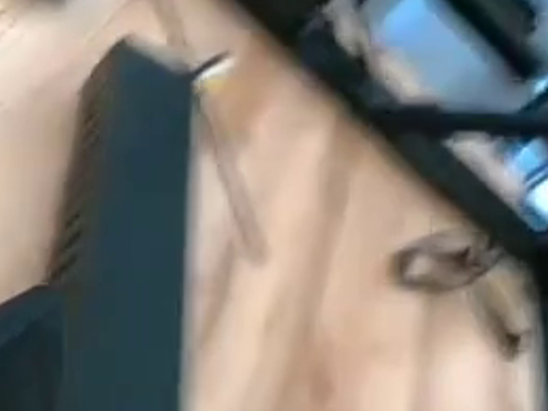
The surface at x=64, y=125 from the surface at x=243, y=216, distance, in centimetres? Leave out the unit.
12.9
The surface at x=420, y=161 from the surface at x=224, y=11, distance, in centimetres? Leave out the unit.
23.8
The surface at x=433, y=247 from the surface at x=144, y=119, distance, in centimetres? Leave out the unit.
32.5
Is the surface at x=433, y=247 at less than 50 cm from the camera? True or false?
False
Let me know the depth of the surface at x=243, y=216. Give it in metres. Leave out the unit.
0.450
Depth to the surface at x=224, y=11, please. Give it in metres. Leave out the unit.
0.583
